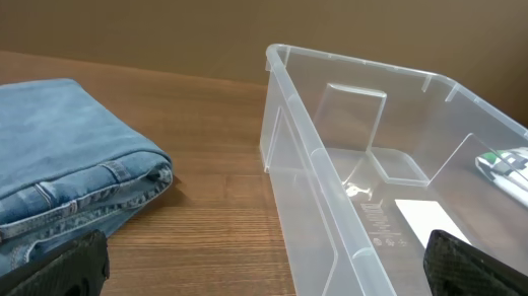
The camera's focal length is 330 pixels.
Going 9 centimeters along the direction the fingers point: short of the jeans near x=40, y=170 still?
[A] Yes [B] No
A
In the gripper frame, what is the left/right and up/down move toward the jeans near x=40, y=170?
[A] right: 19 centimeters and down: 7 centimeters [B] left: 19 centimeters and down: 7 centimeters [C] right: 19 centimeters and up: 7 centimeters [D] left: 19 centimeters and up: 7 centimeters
B
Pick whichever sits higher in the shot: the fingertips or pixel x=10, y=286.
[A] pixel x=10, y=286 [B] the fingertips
B
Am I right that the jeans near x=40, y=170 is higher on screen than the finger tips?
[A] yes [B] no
A
